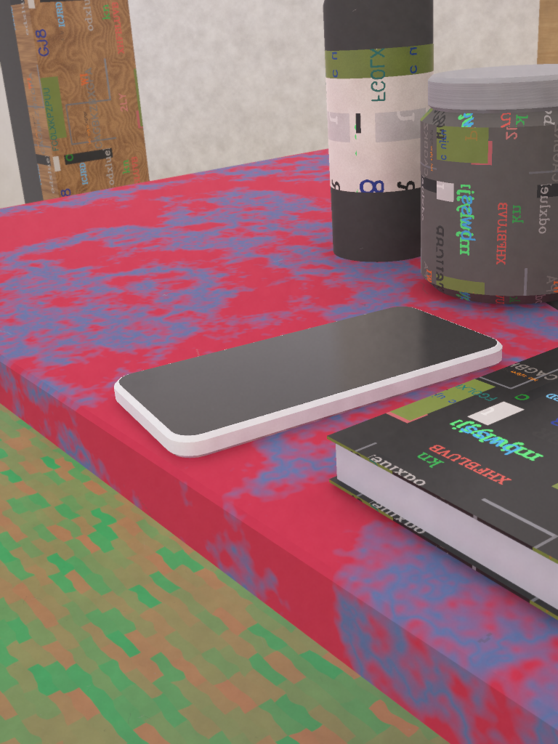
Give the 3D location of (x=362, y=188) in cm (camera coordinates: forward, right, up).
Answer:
(48.5, 4.7, 10.3)

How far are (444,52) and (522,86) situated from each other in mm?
3606

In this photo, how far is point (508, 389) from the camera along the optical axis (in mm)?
281

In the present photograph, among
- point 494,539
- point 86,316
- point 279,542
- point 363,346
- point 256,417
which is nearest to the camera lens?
point 494,539

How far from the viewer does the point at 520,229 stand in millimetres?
389

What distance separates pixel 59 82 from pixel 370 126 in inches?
51.48

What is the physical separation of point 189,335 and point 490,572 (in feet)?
0.721

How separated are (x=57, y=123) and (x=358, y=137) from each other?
4.267ft

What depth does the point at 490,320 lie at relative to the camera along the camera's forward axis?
15.55 inches

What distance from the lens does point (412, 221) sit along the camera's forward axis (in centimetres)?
49.3

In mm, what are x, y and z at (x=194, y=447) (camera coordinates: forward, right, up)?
(285, -28, -25)

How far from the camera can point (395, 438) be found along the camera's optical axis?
25.4 cm

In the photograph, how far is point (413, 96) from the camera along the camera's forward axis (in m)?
0.468

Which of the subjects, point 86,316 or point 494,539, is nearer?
point 494,539

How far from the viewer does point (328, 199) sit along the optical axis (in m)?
0.678

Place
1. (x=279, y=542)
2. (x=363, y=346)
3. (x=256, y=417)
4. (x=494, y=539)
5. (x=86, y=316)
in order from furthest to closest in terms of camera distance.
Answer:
(x=86, y=316) → (x=363, y=346) → (x=256, y=417) → (x=279, y=542) → (x=494, y=539)

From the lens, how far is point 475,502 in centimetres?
21.8

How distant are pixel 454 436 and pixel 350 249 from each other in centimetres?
26.7

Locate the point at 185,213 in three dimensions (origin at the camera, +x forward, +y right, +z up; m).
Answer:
(0.662, -0.071, 0.120)

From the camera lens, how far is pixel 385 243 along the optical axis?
0.494m

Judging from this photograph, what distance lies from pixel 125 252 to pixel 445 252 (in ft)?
0.761

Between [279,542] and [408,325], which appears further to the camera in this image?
[408,325]
